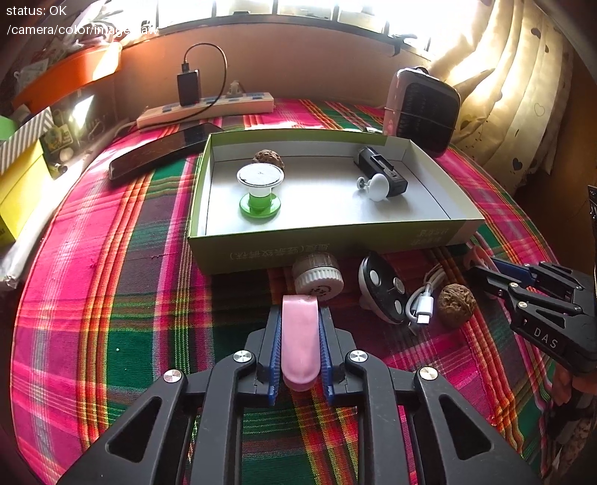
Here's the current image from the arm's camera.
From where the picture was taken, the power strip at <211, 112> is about 12.6 inches away.
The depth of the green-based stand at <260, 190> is 6.2 inches.
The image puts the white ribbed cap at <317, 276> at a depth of 4.6 inches.
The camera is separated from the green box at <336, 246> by 5.6 inches.
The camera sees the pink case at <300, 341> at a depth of 3.7 inches.
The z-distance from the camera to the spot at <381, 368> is 2.7 inches.
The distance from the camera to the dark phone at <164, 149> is 8.8 inches.
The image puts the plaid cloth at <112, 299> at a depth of 4.7 inches.
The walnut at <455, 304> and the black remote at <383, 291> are 2.2 inches apart.
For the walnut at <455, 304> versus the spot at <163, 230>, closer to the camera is the walnut at <455, 304>.
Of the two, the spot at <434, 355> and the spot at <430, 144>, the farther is the spot at <430, 144>.
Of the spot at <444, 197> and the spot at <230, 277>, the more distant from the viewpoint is the spot at <444, 197>.
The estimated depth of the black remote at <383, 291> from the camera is 4.8 inches.
